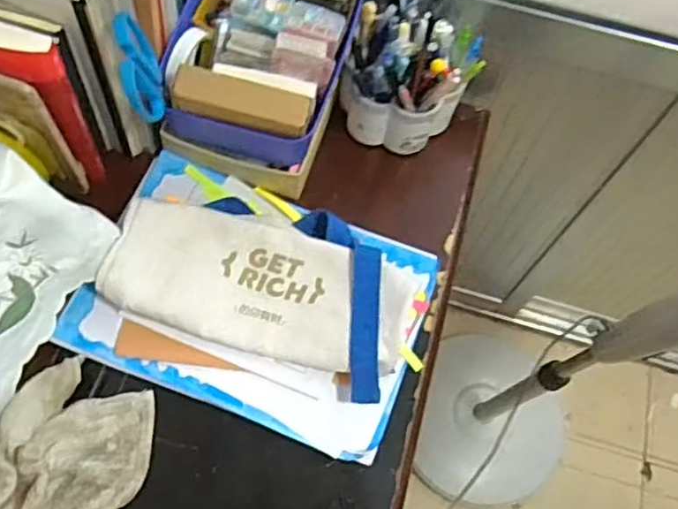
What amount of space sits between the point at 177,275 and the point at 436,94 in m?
0.363

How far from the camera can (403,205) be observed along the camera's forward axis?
867 millimetres

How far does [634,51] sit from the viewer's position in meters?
0.832

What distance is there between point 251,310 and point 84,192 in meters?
0.255

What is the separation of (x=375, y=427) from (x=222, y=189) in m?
0.341

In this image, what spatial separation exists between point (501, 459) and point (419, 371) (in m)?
0.823

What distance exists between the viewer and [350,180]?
846 millimetres

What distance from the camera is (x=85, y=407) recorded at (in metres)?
0.681

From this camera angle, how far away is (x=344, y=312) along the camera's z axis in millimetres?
717

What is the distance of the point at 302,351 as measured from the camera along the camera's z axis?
0.709m

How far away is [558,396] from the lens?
1.535m

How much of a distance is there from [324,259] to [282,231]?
5.9cm

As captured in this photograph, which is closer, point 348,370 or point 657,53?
point 348,370

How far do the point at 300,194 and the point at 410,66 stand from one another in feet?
0.667

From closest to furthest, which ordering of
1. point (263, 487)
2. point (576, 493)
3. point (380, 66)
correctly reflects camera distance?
point (263, 487)
point (380, 66)
point (576, 493)

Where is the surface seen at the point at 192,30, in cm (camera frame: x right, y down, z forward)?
(-16.5, -25.3, 73.3)

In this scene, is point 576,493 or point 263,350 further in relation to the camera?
point 576,493

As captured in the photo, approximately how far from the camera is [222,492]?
0.670m

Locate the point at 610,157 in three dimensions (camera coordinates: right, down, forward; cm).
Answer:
(41.9, -15.0, 102.0)

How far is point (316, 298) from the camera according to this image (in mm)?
727

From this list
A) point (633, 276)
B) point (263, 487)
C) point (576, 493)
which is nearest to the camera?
point (263, 487)

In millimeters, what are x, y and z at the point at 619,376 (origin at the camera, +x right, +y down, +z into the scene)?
(668, 291, 1578)

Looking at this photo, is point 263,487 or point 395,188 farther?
point 395,188
